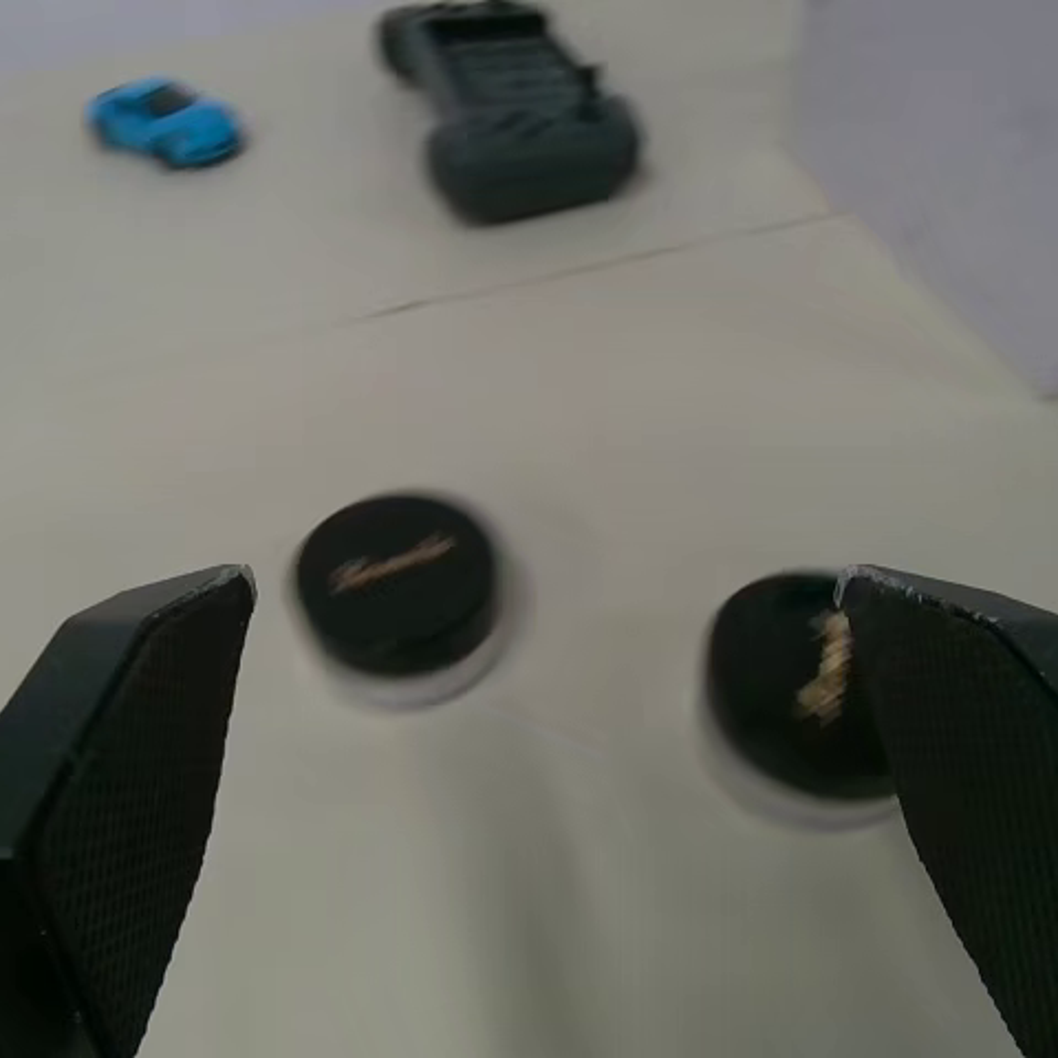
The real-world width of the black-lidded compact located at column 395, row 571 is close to 50 millimetres.
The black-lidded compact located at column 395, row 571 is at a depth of 217 millimetres.
